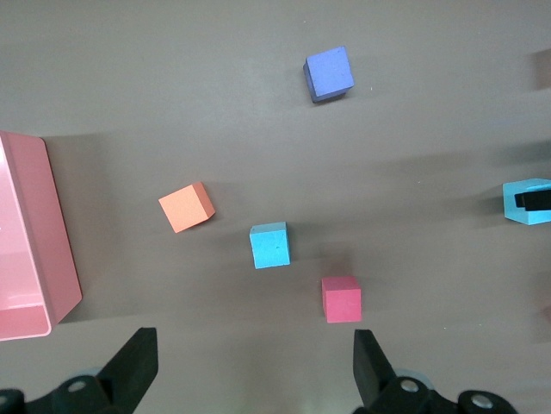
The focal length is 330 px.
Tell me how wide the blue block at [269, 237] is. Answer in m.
I'd put it at 0.056 m.
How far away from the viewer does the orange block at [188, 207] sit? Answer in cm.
Close to 52.5 cm.
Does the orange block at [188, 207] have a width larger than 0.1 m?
No
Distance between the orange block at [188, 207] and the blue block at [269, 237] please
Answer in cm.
I'd say 13.6 cm.
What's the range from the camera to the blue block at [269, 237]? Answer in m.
Somewhere near 0.528 m.
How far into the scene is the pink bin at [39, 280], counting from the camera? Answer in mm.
Looks like 507 mm.
